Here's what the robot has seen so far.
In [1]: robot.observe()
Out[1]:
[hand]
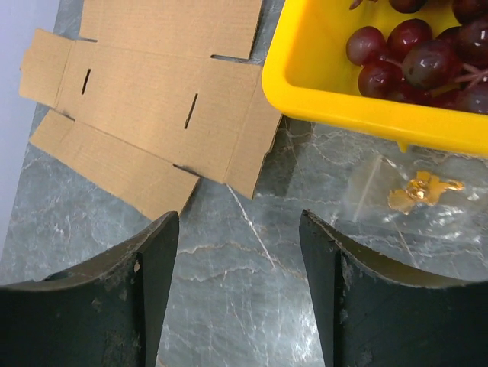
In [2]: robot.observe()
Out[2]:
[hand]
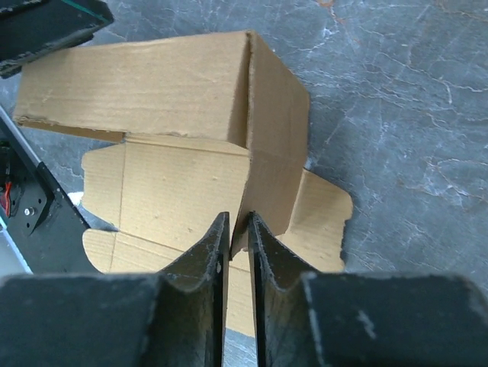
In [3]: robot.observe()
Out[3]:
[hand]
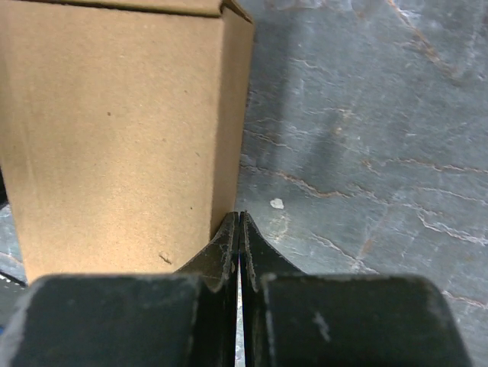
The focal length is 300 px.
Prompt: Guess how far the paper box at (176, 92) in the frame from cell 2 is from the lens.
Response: ~5.3 in

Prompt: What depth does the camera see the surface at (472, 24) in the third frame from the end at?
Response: ~4.6 in

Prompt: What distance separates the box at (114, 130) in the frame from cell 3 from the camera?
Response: ~4.1 in

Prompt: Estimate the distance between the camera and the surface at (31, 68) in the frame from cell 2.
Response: ~7.4 in

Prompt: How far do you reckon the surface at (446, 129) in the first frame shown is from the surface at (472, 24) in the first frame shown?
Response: ~2.2 in

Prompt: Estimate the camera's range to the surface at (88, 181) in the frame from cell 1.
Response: ~12.5 in

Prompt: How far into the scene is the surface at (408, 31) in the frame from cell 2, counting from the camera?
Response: ~7.1 in

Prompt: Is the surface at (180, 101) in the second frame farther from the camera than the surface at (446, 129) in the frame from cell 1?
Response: yes

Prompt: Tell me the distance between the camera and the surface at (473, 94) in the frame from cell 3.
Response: ~4.9 in

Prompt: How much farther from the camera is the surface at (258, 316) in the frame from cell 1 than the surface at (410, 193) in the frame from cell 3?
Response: 1.9 in

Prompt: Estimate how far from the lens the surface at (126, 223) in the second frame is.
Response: ~11.5 in

